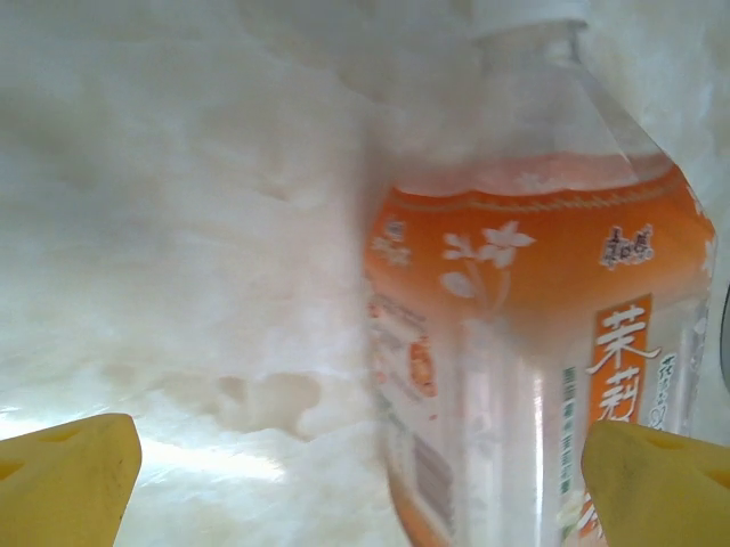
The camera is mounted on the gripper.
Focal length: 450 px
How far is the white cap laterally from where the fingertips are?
Right by 48 mm.

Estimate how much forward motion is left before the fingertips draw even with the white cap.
121 mm.

